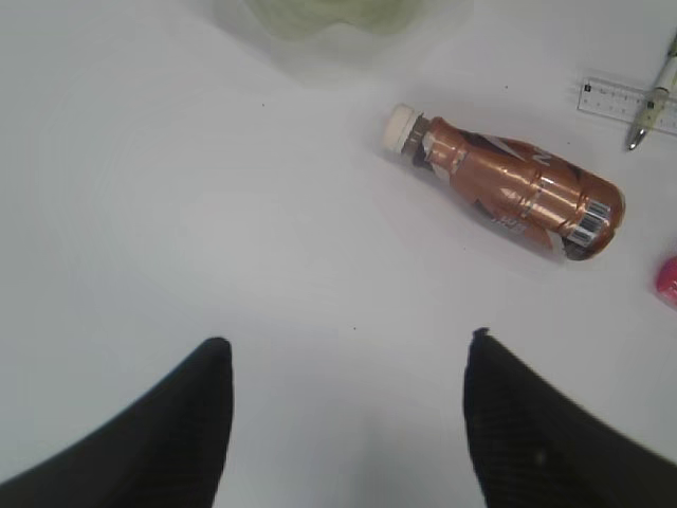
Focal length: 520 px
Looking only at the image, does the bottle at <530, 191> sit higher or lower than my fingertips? higher
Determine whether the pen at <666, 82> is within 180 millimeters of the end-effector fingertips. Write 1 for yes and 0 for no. 0
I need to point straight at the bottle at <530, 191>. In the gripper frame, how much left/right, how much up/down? 120 millimeters right, then 21 millimeters down
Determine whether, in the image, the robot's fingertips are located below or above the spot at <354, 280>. below
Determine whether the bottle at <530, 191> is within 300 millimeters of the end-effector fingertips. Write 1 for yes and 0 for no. 1
